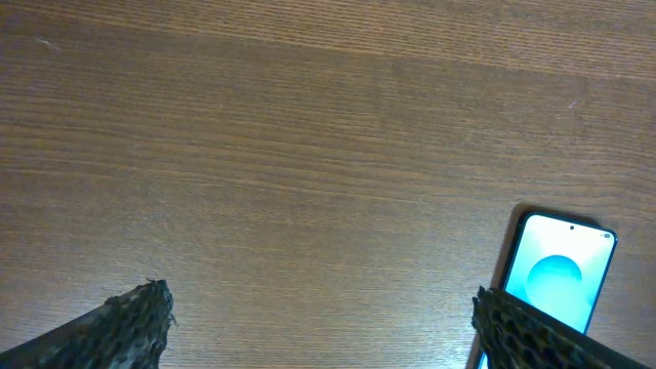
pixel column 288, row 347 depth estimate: 261 mm
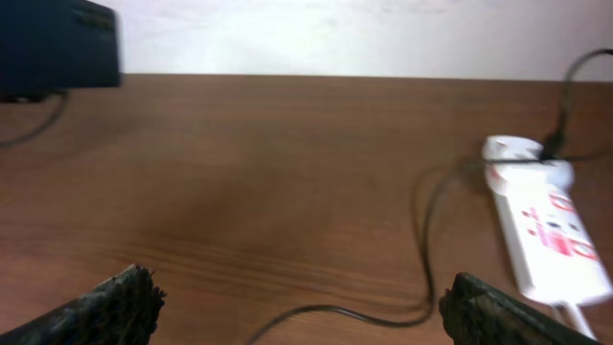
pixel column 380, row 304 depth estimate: 286 mm
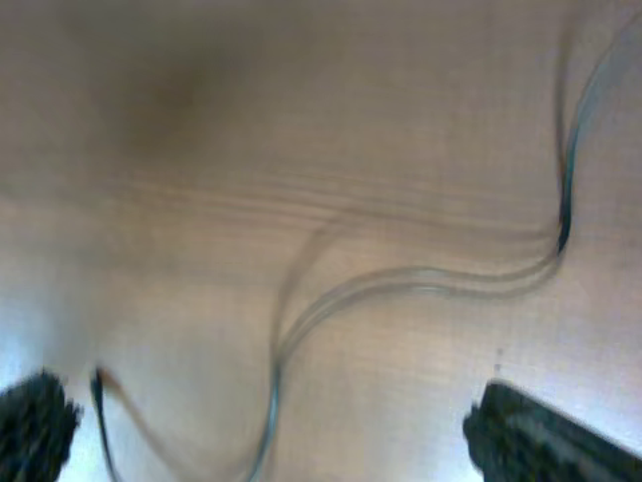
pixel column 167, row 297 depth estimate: 331 mm
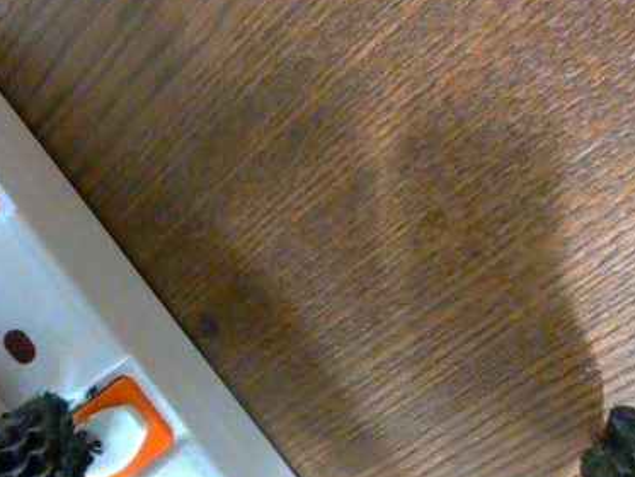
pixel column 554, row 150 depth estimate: 94 mm
